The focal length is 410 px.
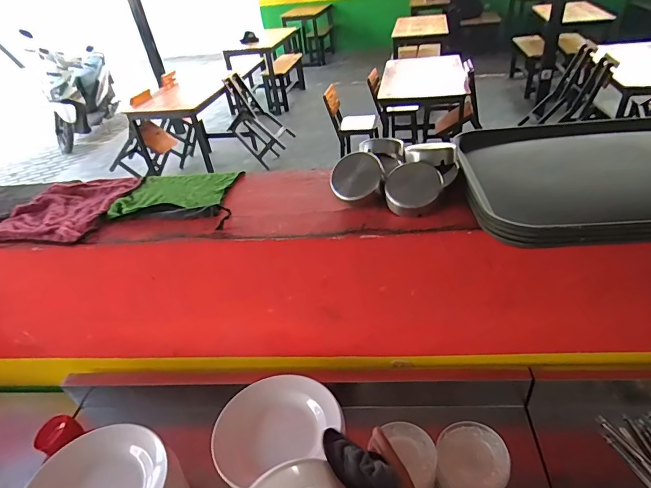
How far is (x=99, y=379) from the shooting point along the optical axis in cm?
95.7

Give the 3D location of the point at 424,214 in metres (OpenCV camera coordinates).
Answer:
(0.170, -0.048, 0.701)

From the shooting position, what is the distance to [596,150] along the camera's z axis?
0.993 metres

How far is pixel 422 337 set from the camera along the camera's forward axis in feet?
2.697

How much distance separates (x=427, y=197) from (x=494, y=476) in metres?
0.483

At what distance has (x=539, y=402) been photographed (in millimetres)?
807

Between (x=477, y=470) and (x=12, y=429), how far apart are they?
1.116m

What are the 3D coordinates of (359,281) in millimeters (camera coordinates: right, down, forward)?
(62, 70, 735)

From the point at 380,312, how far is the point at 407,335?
8.9cm

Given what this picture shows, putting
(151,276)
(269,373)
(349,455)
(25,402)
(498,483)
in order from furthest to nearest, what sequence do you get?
(25,402) → (269,373) → (151,276) → (498,483) → (349,455)

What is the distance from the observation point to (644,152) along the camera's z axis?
84.3 cm

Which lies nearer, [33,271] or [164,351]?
[33,271]

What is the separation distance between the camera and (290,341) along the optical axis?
84.9cm

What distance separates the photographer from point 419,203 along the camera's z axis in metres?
0.709

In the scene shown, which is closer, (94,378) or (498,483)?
(498,483)

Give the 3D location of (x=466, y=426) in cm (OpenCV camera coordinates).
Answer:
(25.8, 33.4, 70.7)

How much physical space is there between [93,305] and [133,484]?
362 mm

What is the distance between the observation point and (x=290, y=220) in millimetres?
755

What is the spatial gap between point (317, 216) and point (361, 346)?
0.292 metres

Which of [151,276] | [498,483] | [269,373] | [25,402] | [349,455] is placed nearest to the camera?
[349,455]

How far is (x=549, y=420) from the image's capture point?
805 mm

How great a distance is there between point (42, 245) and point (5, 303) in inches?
8.30

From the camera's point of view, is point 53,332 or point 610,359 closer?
point 610,359
